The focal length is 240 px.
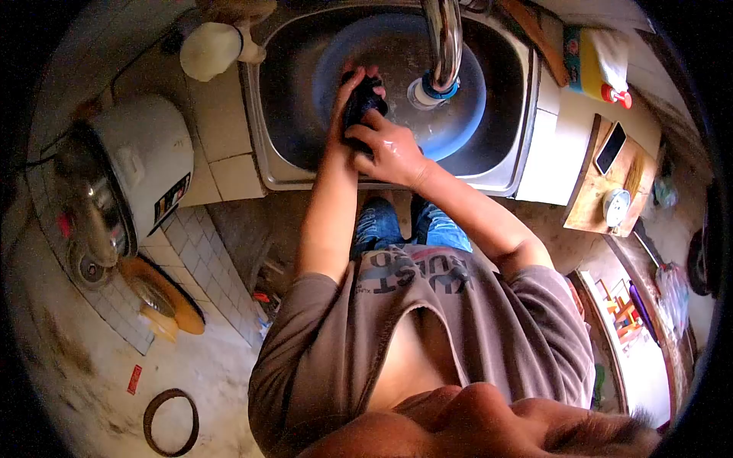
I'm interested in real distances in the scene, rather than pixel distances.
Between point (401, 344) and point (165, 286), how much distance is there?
0.957m

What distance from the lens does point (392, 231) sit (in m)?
0.740

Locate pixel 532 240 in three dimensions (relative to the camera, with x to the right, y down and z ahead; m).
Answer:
(0.253, 0.003, 0.282)

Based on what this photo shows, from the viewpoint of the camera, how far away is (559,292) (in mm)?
197

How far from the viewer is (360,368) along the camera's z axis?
0.203m

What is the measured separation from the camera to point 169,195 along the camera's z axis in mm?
323

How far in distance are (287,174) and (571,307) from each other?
1.653 feet

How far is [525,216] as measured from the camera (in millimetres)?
1176

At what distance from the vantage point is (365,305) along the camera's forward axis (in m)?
0.267

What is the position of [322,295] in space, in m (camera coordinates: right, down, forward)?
(-0.047, 0.068, 0.276)

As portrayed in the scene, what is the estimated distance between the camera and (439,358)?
0.221 metres

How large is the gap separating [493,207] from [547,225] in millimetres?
1361

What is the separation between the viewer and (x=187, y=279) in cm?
66.9

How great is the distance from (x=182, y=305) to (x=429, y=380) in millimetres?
1005

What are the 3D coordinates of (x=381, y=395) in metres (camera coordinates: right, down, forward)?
(0.019, 0.151, 0.191)

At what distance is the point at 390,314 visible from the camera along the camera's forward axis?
25.8 cm
